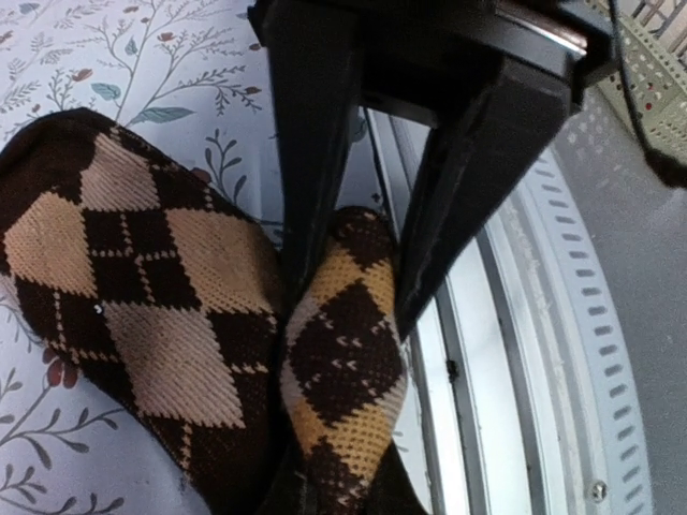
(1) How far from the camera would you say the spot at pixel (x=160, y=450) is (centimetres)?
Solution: Roughly 9.0 cm.
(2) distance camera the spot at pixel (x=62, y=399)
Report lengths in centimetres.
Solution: Roughly 8.7 cm.
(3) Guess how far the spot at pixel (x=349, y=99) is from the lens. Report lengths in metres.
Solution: That's 0.072 m.
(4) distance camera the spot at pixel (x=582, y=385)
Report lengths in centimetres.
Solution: I'd say 13.3 cm.
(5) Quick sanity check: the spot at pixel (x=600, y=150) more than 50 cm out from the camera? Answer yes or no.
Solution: no
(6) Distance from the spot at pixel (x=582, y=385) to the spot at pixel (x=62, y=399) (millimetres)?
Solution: Roughly 204 mm.
